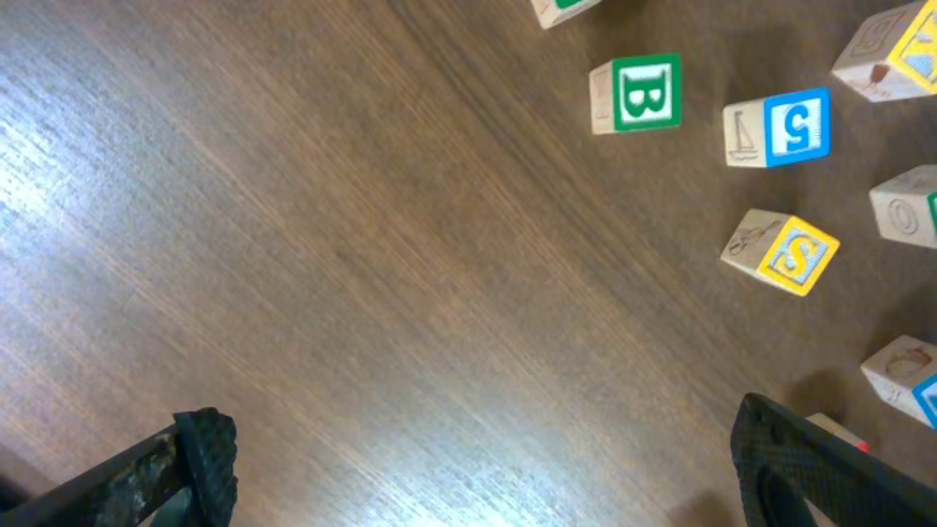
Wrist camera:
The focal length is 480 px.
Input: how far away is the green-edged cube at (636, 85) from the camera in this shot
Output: The z-distance from the camera to the green-edged cube at (636, 85) is 0.201 m.
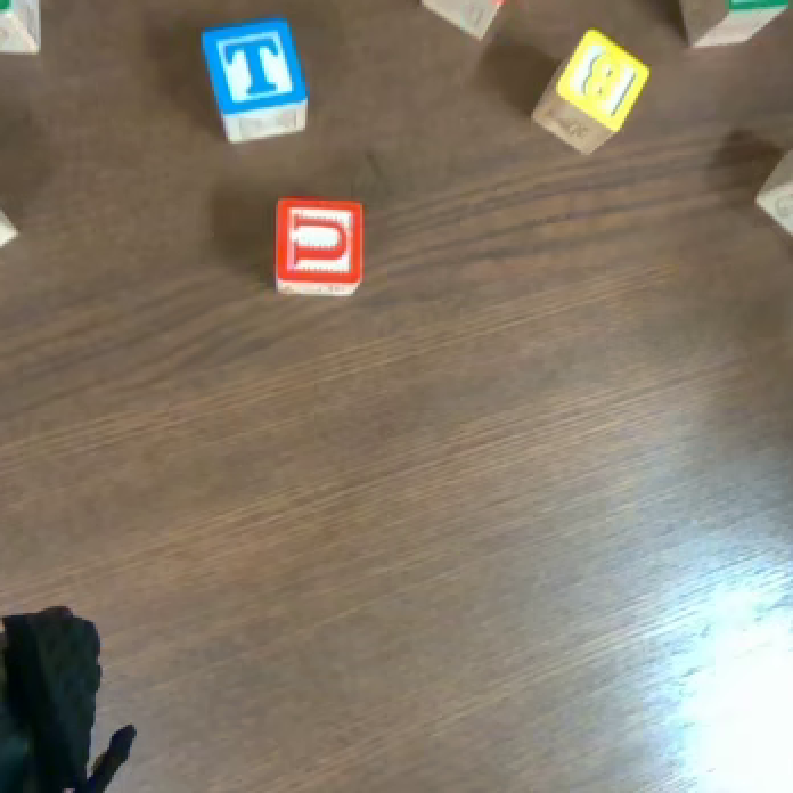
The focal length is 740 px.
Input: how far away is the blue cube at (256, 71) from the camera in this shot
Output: The z-distance from the camera to the blue cube at (256, 71) is 0.262 m.
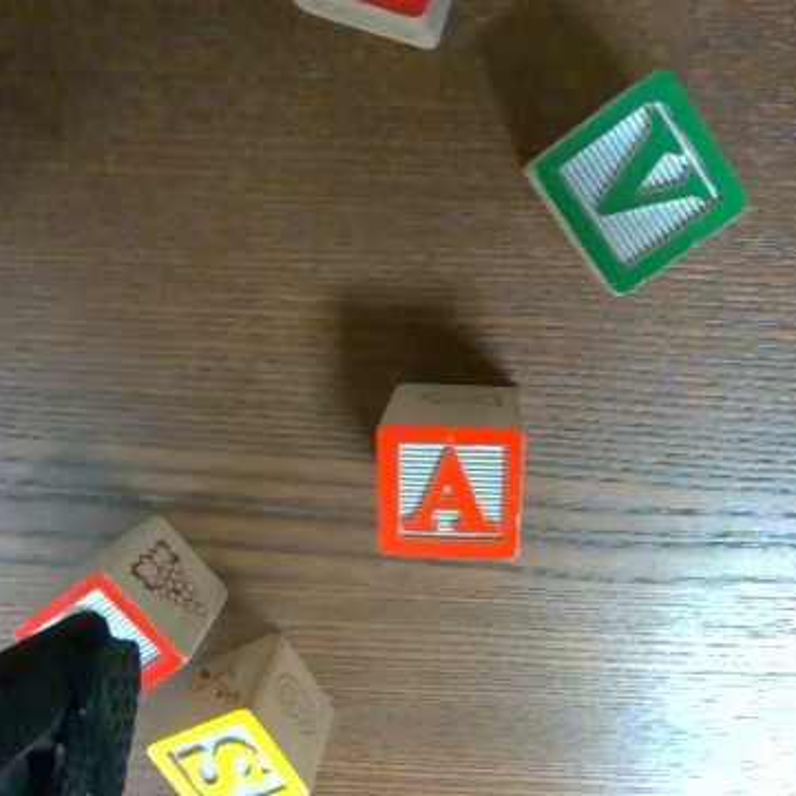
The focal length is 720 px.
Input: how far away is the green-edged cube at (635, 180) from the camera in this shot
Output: The z-distance from the camera to the green-edged cube at (635, 180) is 0.133 m.
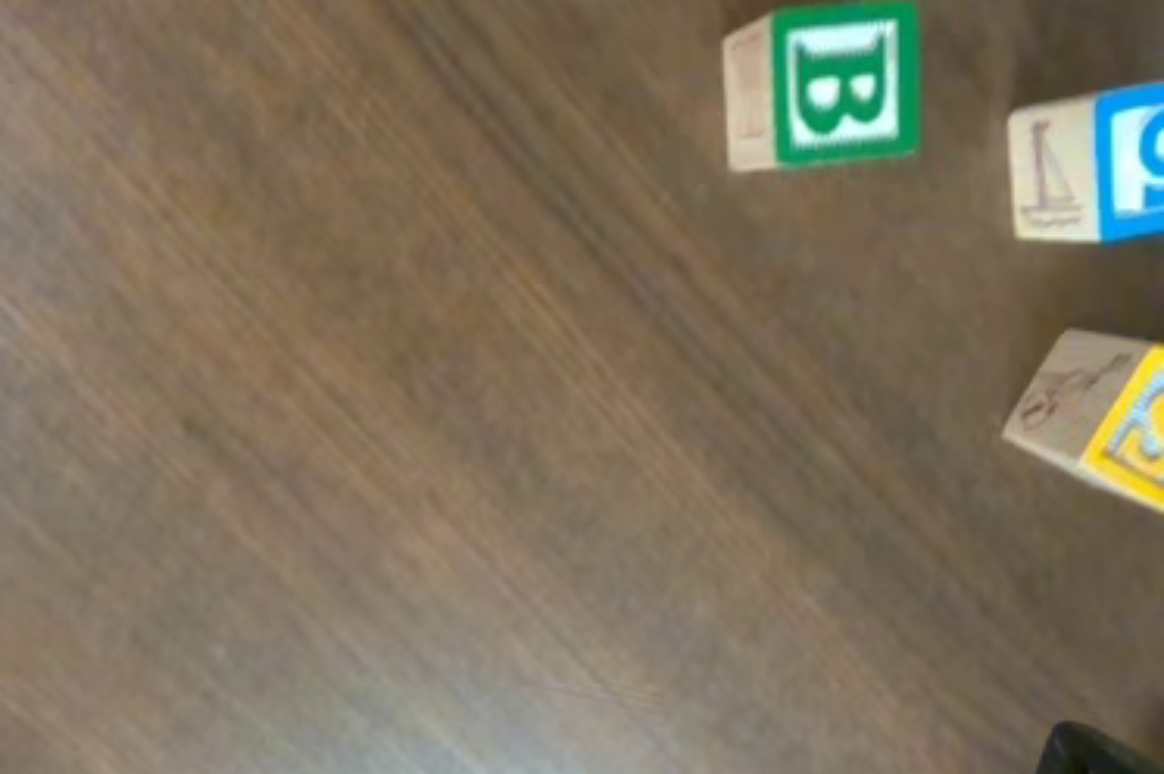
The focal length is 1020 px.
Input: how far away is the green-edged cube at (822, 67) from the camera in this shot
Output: The z-distance from the camera to the green-edged cube at (822, 67) is 0.201 m.
